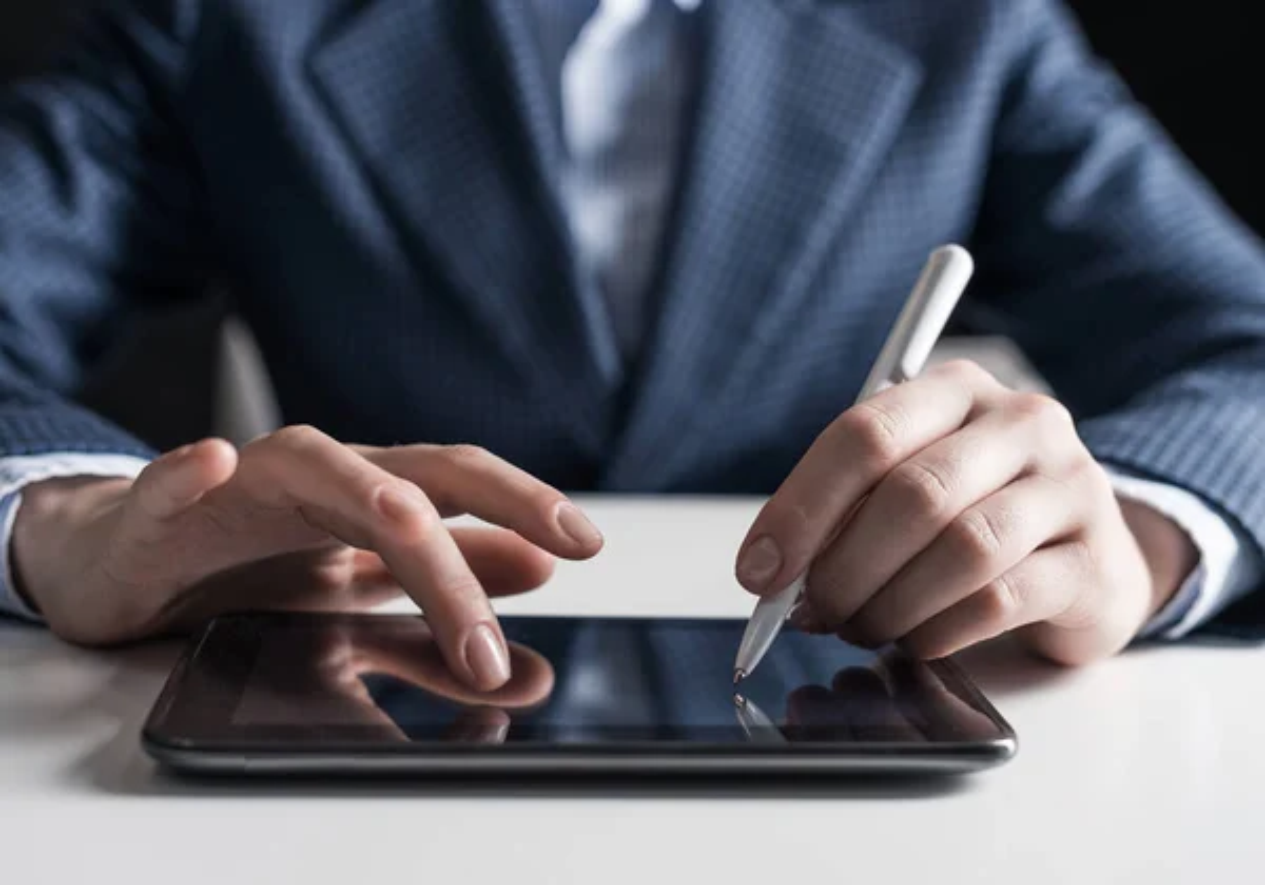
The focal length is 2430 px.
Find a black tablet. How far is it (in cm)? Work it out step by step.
Position in the image: (561, 704)
Edge pixels: (163, 692), (1010, 730)
Apparent size = sqrt((1010 - 163)^2 + (730 - 692)^2) = 848 px
Real size: about 22.2 cm
Distance from the camera = focal length * real size / apparent size = 2430 * 22.2 / 848 = 63.6 cm
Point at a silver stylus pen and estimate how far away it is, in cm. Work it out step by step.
Position in the image: (882, 376)
Edge pixels: (734, 683), (958, 249)
Apparent size = sqrt((958 - 734)^2 + (683 - 249)^2) = 488 px
Real size: about 14.2 cm
Distance from the camera = focal length * real size / apparent size = 2430 * 14.2 / 488 = 70.7 cm
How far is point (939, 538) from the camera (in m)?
0.682
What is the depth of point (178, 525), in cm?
70.4
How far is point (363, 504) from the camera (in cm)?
66.5
